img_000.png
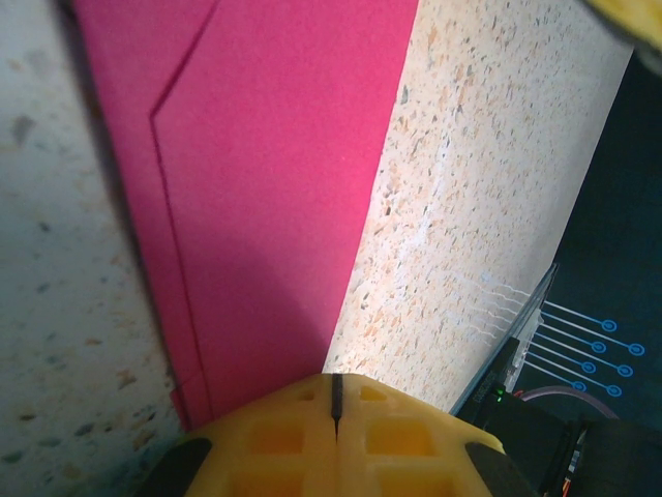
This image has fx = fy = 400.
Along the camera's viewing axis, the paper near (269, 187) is 0.060 m out.
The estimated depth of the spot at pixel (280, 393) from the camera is 0.079 m.
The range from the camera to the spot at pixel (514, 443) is 0.303 m.
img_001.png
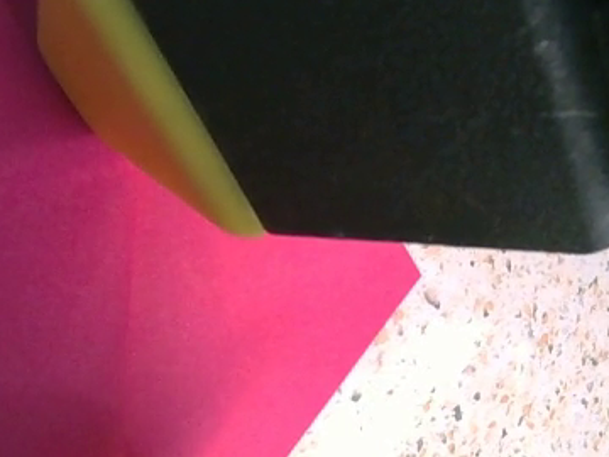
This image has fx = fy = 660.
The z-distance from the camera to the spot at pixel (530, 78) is 0.052 m.
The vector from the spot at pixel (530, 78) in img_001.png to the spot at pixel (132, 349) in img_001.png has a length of 0.072 m.
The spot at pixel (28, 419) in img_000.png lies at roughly 0.044 m from the camera.
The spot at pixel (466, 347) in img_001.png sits 0.153 m from the camera.
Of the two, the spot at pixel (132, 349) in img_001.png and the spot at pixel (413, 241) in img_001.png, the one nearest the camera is the spot at pixel (413, 241) in img_001.png.
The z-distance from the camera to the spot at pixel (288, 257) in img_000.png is 0.070 m.
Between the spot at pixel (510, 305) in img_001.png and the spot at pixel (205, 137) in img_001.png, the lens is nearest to the spot at pixel (205, 137) in img_001.png.
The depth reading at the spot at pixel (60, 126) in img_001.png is 0.092 m.
